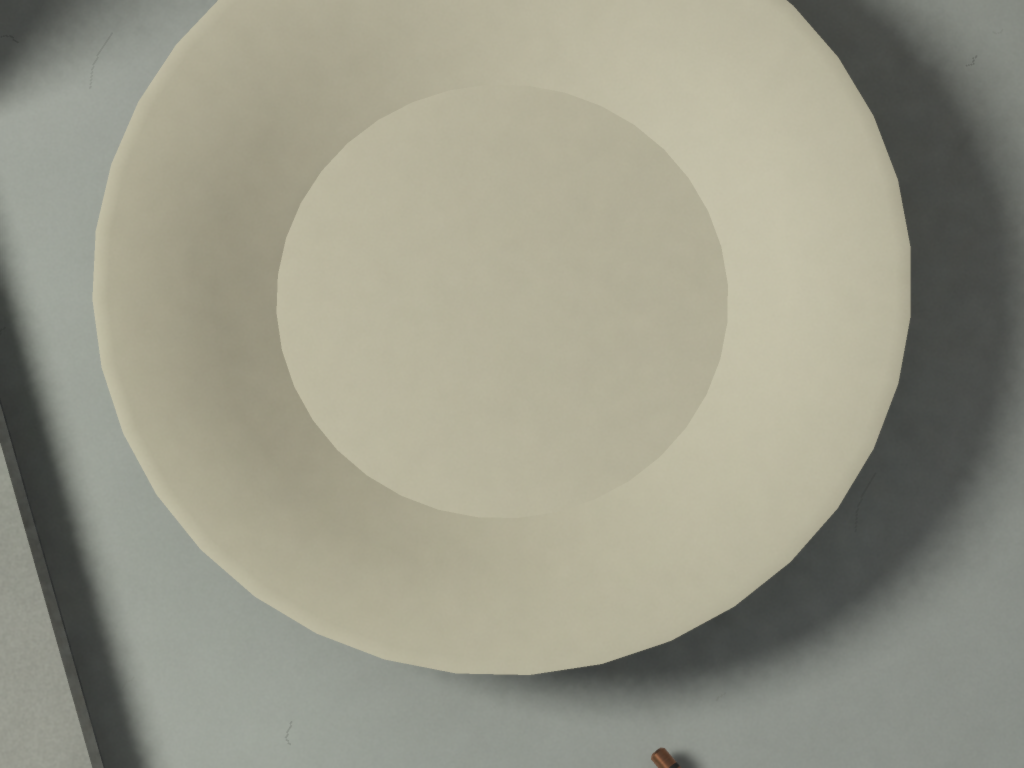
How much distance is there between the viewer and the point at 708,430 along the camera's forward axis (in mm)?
869

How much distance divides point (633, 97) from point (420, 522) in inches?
3.85

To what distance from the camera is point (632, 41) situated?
0.89m

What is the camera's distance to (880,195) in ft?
2.84

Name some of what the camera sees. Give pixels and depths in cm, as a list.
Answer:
- plate (502, 312): 87.8 cm

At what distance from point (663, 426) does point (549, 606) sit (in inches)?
1.83

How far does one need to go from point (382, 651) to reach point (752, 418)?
3.48 inches

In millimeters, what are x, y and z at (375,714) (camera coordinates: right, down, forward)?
(-27, 65, 860)

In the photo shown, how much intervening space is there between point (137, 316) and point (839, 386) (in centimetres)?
13.8

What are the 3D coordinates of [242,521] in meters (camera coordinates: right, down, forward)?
(-0.052, 0.027, 0.853)

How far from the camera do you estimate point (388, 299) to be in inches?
34.58

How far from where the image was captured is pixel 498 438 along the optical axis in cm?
87.1

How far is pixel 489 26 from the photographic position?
0.89 metres

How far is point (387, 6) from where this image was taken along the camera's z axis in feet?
2.90

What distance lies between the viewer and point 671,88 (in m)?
0.89
